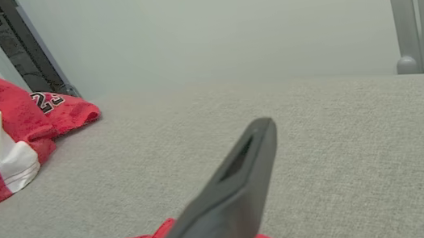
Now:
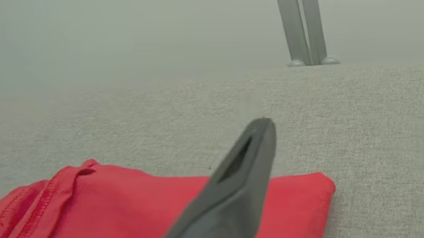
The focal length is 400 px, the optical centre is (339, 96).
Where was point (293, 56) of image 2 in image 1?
[403, 53]
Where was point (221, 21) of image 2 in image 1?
[327, 14]
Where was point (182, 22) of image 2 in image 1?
[287, 16]
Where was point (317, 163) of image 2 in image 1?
out of view
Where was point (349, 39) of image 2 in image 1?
out of view
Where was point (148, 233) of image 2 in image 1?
out of view
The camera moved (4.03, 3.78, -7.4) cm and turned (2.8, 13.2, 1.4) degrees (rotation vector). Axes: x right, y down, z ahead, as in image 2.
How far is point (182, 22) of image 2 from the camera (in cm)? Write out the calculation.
Same point in image 1: (287, 16)
Lens distortion: small
With the camera's turn undone = (287, 16) rotated by (-2.8, -13.2, -1.4) degrees = (188, 35)
Shift in y = 35 - 22 = 13 px
Pixels from centre = 35 - 96 = -61 px
Depth = (focal length * move down - pixels from centre * move ahead) / shift = (400 * 3.78 - (-61) * (-7.4)) / 13 = (1512 - 451.4) / 13 = 1060.6 / 13 = 81.6 cm
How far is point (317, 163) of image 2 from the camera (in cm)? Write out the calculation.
Same point in image 1: out of view, so can't triangulate
Estimated depth: about 30.6 cm
